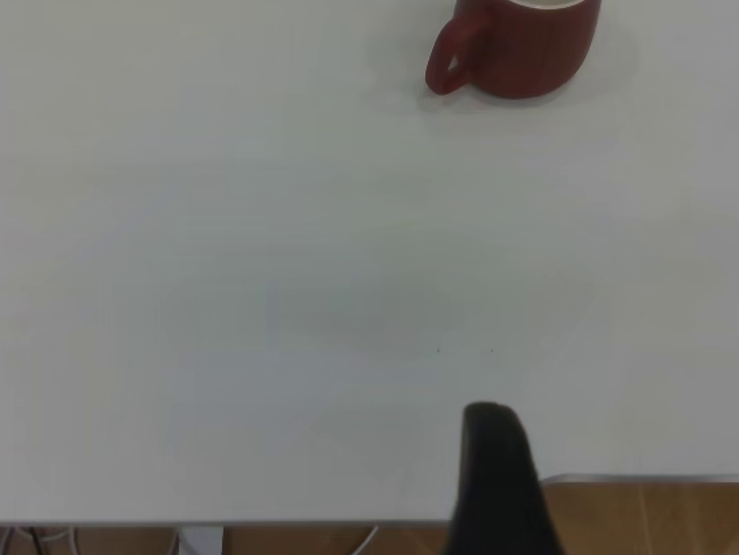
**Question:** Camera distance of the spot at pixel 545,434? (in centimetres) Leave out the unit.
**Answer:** 46.6

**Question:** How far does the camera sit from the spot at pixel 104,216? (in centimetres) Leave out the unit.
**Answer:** 51.9

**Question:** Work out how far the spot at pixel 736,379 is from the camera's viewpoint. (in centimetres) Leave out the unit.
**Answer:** 48.2

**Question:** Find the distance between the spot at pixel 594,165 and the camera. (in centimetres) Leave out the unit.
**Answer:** 54.4

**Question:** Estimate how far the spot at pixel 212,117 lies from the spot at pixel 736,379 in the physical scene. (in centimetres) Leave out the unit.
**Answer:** 36.5

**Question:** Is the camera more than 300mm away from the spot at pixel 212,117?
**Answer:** Yep

